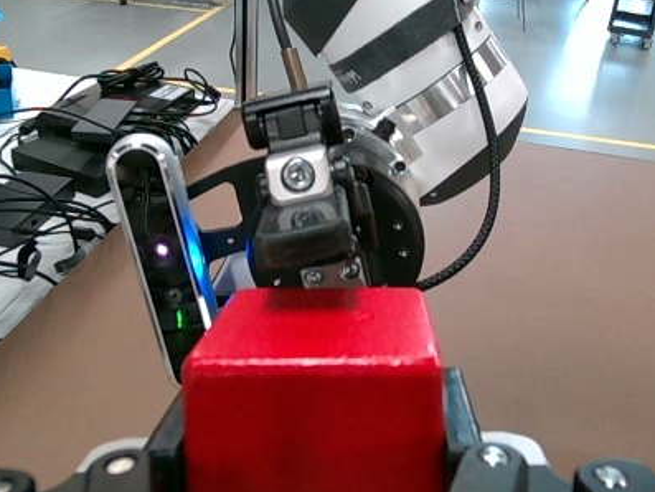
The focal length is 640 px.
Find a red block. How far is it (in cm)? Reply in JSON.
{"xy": [315, 425], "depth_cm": 11.6}
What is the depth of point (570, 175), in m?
1.23
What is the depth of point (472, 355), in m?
0.75
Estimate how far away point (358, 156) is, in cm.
33.3
